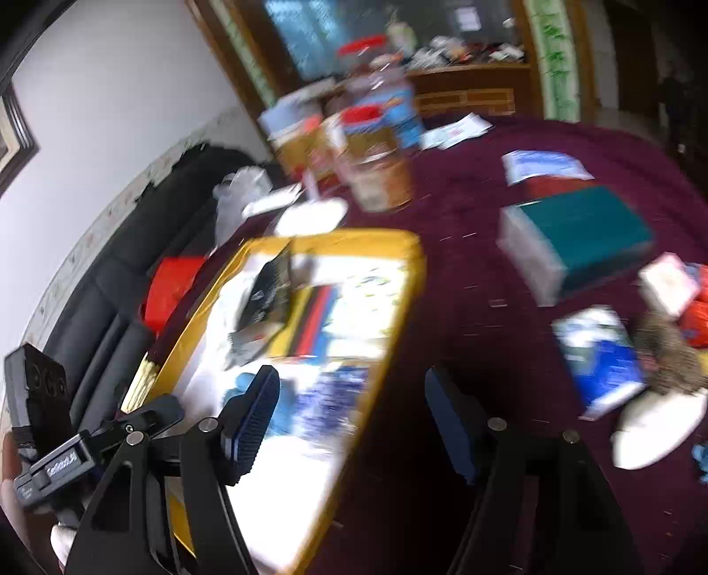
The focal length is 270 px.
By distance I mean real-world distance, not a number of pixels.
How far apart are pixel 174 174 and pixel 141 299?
0.651 meters

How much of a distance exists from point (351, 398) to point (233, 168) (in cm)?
143.9

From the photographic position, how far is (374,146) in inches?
10.90

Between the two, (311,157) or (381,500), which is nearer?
(381,500)

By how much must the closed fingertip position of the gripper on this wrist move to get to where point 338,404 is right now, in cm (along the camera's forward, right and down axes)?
(5.2, -1.1, 3.9)

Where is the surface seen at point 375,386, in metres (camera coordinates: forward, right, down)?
(0.163, 0.014, 0.055)

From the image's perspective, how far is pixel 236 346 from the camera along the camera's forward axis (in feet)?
0.734

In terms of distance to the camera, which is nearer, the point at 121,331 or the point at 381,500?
the point at 381,500

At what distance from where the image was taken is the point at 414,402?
18.6cm

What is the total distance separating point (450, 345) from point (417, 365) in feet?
0.101

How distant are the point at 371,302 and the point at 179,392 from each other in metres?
0.249

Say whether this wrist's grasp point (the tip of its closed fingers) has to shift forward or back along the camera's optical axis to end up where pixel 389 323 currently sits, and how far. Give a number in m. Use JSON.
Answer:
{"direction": "forward", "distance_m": 0.077}

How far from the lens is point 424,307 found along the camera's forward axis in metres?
0.234

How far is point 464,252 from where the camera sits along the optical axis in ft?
0.838

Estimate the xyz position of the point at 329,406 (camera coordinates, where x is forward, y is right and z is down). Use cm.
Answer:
(18.3, -1.6, 7.7)

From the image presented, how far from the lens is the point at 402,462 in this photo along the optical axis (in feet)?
0.527

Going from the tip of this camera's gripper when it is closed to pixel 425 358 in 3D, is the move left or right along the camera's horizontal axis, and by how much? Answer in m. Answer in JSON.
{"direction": "right", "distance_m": 0.056}

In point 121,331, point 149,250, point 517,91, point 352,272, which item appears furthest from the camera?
point 149,250

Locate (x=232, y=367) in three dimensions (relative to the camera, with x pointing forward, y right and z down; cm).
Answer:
(26.3, -12.7, 7.4)

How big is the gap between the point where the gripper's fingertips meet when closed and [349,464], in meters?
0.071

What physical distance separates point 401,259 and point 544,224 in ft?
0.439

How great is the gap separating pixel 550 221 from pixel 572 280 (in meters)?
0.053

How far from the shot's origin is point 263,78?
3.700 feet

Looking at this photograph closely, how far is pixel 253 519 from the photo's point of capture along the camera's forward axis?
15.4cm

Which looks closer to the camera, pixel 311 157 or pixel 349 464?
pixel 349 464

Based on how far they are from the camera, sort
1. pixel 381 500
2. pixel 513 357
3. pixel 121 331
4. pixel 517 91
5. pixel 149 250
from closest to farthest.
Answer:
pixel 381 500, pixel 513 357, pixel 517 91, pixel 121 331, pixel 149 250

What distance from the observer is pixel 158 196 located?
981 mm
